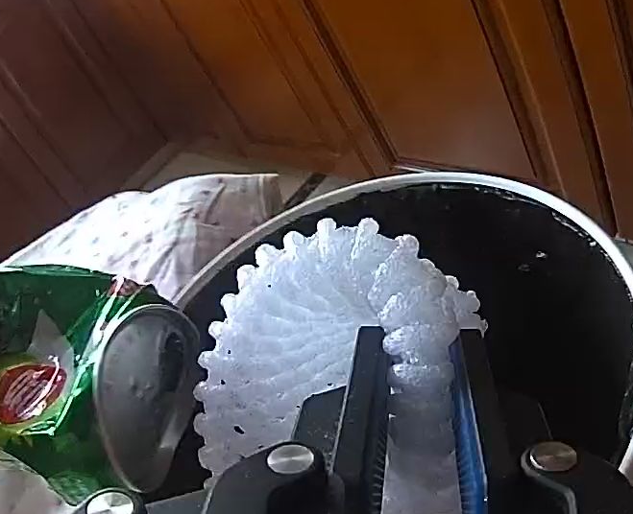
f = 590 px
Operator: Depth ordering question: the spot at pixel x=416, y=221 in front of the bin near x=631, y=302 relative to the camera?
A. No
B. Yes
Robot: A
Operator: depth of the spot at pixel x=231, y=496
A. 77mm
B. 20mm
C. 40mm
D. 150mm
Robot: A
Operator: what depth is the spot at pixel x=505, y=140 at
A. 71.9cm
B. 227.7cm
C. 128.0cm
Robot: A
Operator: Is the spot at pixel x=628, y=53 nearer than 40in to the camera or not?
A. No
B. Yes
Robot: B
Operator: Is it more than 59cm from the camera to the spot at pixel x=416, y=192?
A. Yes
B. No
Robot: B
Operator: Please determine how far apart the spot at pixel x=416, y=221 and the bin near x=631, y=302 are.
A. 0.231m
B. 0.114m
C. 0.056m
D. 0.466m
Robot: B
